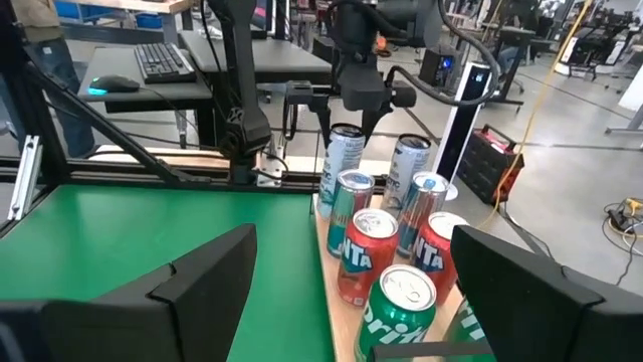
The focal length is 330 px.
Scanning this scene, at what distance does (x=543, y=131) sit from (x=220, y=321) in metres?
4.77

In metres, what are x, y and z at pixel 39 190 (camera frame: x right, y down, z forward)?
(-0.553, 0.017, 0.617)

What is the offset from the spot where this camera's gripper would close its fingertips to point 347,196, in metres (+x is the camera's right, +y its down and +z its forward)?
(0.019, 0.002, 0.333)

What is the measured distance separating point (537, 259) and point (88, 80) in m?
1.20

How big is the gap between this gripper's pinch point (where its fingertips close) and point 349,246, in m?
0.29

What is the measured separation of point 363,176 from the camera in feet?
1.51

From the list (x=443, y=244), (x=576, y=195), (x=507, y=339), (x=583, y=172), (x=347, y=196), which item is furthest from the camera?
(x=583, y=172)

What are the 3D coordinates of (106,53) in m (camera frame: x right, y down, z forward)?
(-0.837, -0.488, 1.223)

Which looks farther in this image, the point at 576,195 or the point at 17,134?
the point at 576,195

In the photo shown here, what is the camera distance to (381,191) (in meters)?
0.74

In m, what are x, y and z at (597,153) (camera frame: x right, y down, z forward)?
(3.003, -0.312, 3.536)

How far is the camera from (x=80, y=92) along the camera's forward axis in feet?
2.89

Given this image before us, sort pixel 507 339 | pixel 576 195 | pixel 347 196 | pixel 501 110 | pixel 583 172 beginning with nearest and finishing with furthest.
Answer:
1. pixel 507 339
2. pixel 347 196
3. pixel 576 195
4. pixel 583 172
5. pixel 501 110

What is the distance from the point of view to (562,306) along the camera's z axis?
2.45 inches

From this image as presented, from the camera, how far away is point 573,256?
200.4cm

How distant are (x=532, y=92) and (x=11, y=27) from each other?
5.94 metres

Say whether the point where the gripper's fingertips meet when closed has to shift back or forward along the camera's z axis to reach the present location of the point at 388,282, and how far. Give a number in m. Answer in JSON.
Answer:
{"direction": "forward", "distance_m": 0.205}

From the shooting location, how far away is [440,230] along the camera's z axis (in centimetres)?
39.3

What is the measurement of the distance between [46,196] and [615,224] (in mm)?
3206

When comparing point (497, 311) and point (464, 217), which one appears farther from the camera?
point (464, 217)

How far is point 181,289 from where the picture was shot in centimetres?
6.2

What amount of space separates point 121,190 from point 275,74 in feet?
1.98

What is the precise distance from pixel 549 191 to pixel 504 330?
10.477 ft

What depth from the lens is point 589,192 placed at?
2.76 meters

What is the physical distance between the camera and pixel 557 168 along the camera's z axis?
121.86 inches

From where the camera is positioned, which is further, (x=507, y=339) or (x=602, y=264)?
(x=602, y=264)

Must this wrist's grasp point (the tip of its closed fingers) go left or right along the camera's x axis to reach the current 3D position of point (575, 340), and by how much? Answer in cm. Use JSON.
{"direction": "right", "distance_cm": 3.6}
